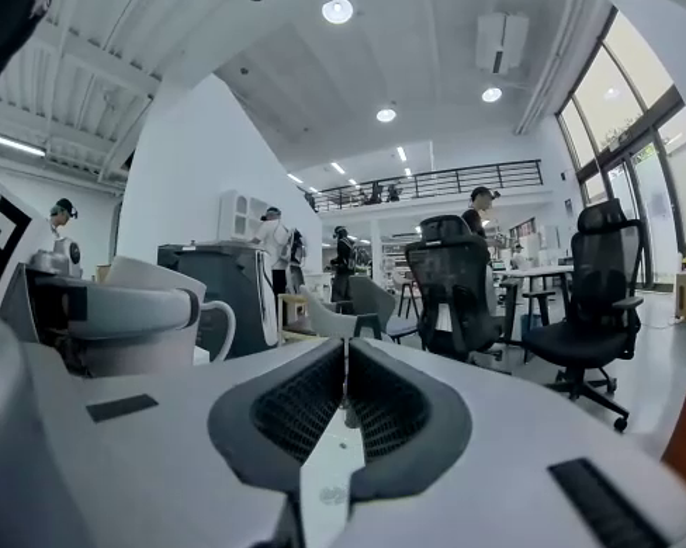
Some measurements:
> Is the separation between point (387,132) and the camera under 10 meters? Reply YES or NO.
YES
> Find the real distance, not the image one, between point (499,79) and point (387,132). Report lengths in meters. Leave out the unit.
3.49
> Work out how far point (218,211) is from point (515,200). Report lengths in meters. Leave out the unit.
6.46
